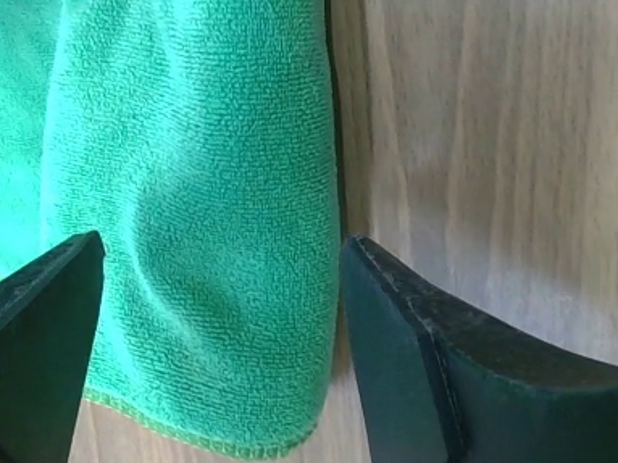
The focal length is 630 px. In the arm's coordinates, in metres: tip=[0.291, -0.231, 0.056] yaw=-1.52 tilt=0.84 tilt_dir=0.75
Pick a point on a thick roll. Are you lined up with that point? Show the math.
Thick roll: pixel (192, 137)
Where the gripper would land if it went straight down: (241, 234)
Gap right in the image ~ -0.014 m
Gap up in the image ~ 0.023 m
Image right, in the arm's axes = (cos(yaw), sin(yaw)) = (cos(-1.52), sin(-1.52)) = (0.051, -0.999)
Image up, in the arm's axes = (-sin(yaw), cos(yaw)) = (0.999, 0.051)
Move = gap right * image right + gap up * image up = -0.014 * (0.051, -0.999) + 0.023 * (0.999, 0.051) = (0.022, 0.015) m
New position = tip + move = (0.291, -0.231) + (0.022, 0.015) = (0.313, -0.216) m
Length of the move = sqrt(0.022**2 + 0.015**2) = 0.027 m
Lined up (within 0.02 m)? 0.027 >= 0.02, so no
